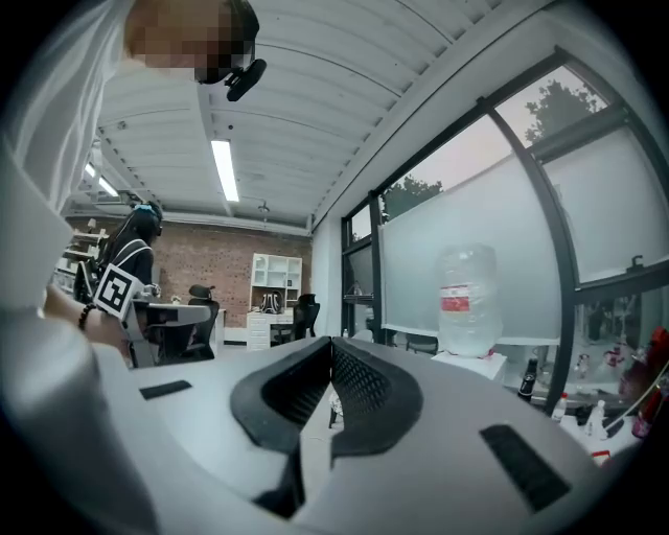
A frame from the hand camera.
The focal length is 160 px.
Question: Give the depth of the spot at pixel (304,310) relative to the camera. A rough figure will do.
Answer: ~214 centimeters.

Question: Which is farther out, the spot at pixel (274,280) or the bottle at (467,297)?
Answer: The spot at pixel (274,280).

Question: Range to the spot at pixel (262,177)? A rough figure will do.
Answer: ~216 centimeters.

